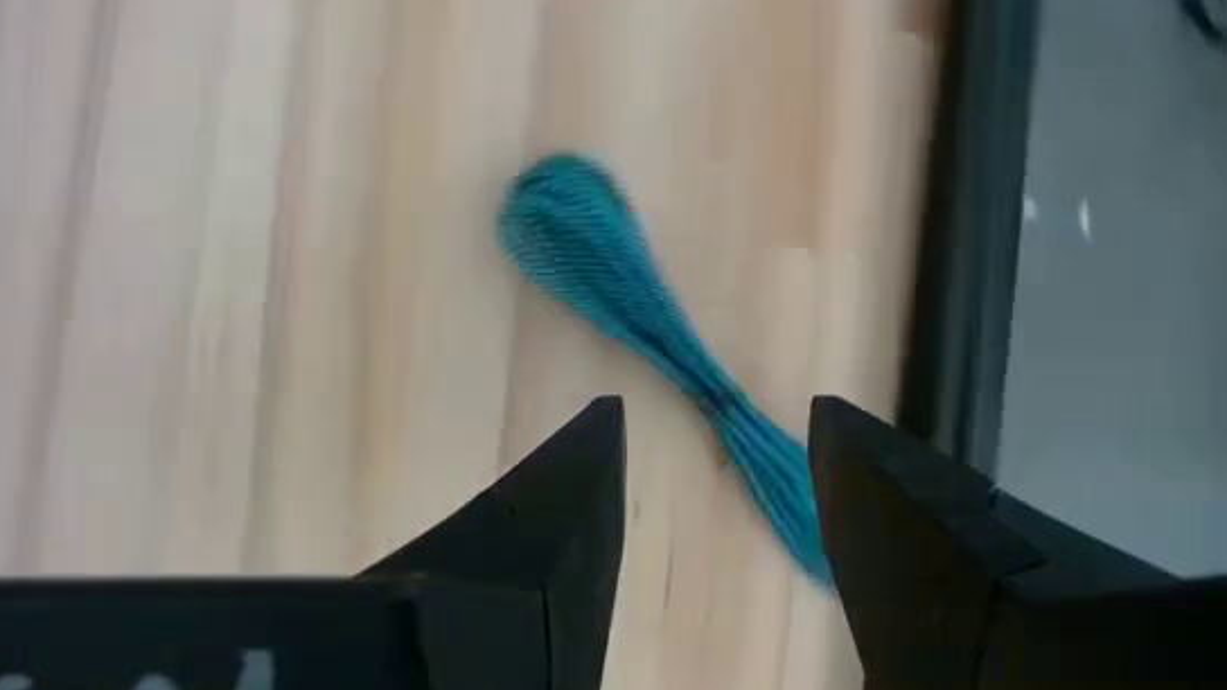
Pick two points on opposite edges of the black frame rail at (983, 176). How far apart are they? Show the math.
Actual size ≈ 3.2 cm
Opposite edges: (929, 170), (1021, 181)
Size in pixels = √((1021 - 929)² + (181 - 170)²) = 93 px
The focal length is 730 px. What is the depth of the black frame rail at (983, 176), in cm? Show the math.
Depth = focal length · actual size / size in pixels = 730 · 3.2 / 93 = 25.1 cm
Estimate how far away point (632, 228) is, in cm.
20.0
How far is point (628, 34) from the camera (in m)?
0.20
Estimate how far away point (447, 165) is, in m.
0.18
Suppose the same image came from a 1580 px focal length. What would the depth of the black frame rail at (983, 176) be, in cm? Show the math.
Depth = focal length · actual size / size in pixels = 1580 · 3.2 / 93 = 54.4 cm
